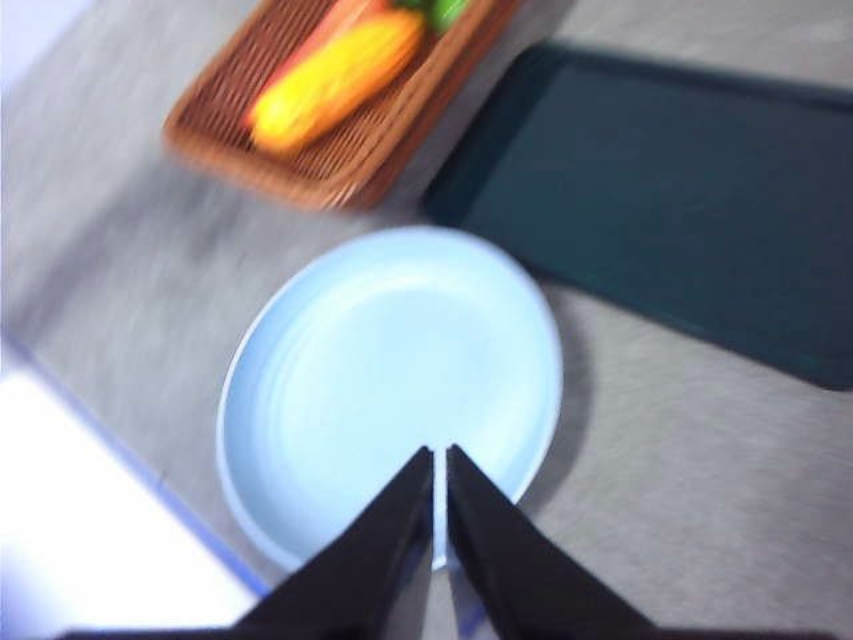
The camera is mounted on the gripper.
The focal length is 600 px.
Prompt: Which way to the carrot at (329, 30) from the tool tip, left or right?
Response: Left

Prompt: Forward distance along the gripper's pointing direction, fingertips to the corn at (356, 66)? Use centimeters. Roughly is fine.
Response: 37 cm

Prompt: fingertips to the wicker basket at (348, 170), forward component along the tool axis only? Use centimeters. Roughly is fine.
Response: 26 cm

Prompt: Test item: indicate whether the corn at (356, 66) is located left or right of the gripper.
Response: Left

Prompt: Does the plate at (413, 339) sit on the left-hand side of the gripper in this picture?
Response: Yep

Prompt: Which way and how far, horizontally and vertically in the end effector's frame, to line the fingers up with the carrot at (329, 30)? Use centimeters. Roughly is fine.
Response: 8 cm left and 11 cm up

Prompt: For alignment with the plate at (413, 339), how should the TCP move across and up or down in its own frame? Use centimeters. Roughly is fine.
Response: 1 cm left and 7 cm down

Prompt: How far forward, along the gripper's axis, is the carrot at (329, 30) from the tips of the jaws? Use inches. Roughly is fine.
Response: 16 in

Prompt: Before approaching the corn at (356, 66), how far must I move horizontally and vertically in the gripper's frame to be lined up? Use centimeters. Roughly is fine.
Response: 6 cm left and 8 cm up

